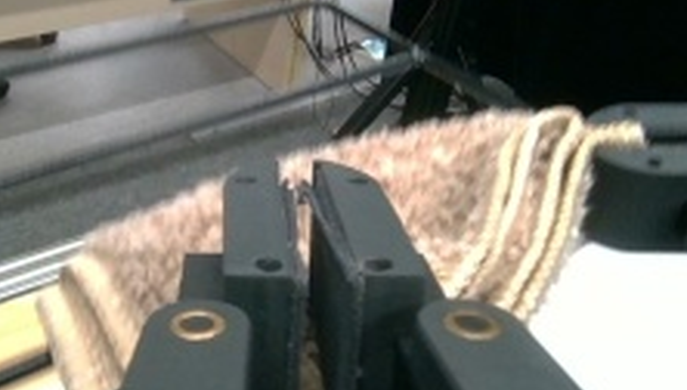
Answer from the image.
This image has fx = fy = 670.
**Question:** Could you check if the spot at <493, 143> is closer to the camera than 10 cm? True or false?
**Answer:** false

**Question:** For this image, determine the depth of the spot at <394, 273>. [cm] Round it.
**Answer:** 8 cm

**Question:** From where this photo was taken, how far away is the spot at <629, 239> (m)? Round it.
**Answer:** 0.16 m

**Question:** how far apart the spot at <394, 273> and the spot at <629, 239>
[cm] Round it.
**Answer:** 9 cm

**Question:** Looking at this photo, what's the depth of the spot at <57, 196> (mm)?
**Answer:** 1452 mm

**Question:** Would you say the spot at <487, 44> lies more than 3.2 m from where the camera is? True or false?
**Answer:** false

